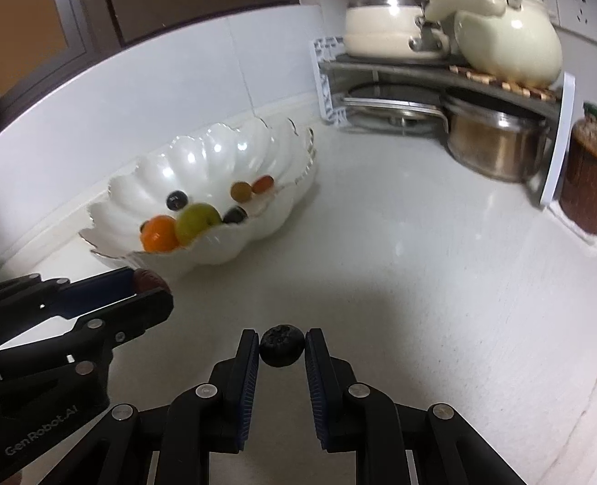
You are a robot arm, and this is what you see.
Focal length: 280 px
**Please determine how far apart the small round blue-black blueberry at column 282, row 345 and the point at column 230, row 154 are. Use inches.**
They're about 13.2 in apart.

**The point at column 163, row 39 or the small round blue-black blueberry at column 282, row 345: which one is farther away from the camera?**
That's the point at column 163, row 39.

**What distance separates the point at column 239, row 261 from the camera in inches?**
I'd say 10.5 in.

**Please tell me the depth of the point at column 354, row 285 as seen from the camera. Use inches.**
Roughly 8.8 in.

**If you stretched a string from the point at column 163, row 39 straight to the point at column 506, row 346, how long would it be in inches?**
About 22.1 in, straight-line.

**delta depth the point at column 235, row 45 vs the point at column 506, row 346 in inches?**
Around 9.1 in, I think.

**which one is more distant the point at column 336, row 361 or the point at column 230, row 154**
The point at column 230, row 154 is the farther one.

